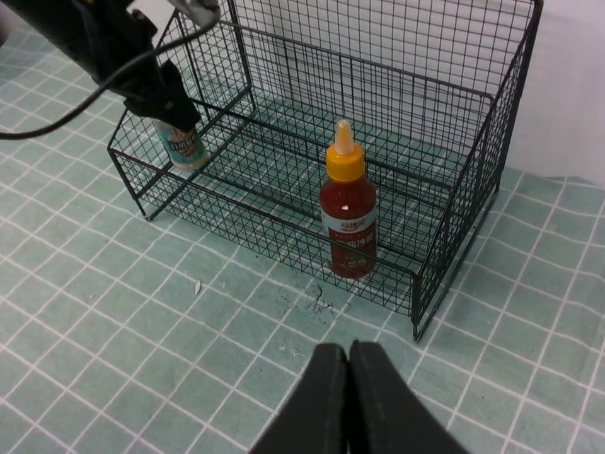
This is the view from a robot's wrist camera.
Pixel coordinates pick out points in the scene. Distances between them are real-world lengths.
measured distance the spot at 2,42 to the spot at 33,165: 43.3 cm.
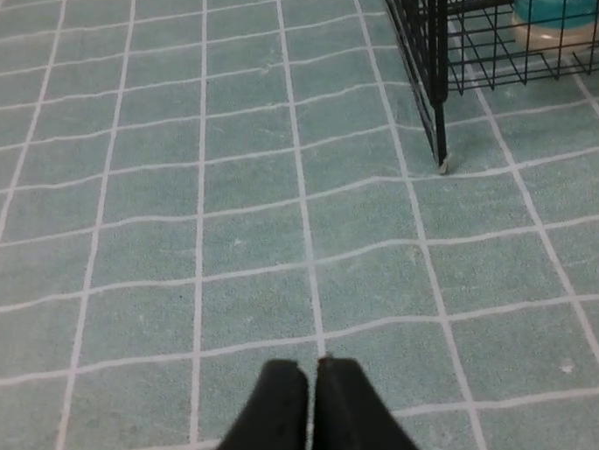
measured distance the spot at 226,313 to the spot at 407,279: 7.3 cm.
